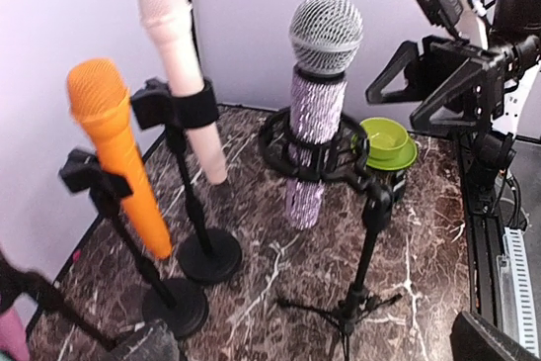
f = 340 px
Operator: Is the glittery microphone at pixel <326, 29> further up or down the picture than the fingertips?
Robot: Up.
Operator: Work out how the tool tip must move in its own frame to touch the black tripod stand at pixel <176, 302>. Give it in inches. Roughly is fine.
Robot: 8 in to the left, 12 in down, 11 in forward.
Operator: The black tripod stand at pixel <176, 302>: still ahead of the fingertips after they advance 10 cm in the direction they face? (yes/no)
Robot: Yes.
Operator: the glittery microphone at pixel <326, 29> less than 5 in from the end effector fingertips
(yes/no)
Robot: No.
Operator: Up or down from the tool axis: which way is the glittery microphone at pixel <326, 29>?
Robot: Up.
